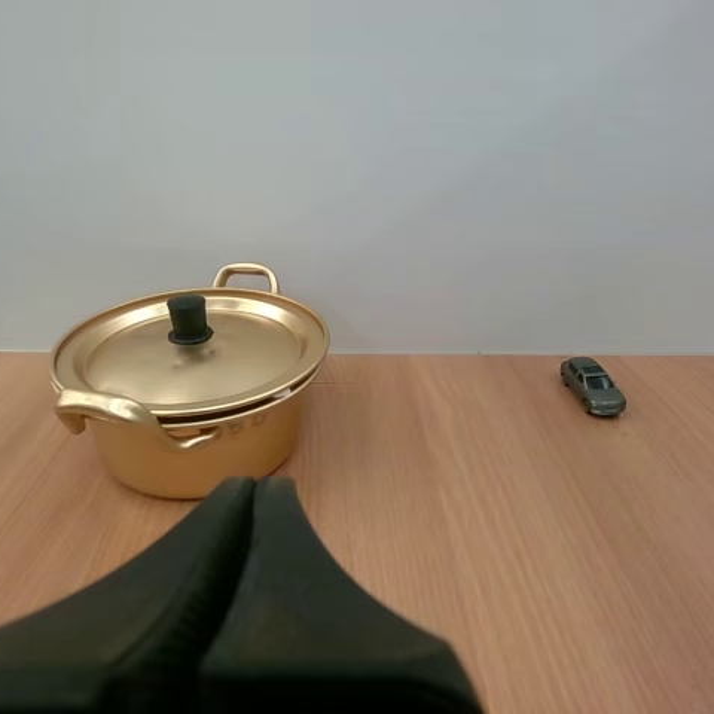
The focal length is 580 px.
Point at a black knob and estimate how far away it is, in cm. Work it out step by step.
Position in the image: (186, 308)
Endpoints: (188, 294), (190, 344)
Span in pixels = √((190 − 188)² + (344 − 294)²) = 50 px
Real span ≈ 3.0 cm
Depth = focal length × real span / span in pixels = 580 × 3.0 / 50 = 34.8 cm
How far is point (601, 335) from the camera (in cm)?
49.6
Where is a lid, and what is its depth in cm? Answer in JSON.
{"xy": [189, 353], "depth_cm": 34.3}
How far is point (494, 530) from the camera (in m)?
0.315
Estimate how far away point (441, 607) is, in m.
0.270
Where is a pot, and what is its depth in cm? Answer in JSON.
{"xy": [186, 383], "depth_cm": 31.5}
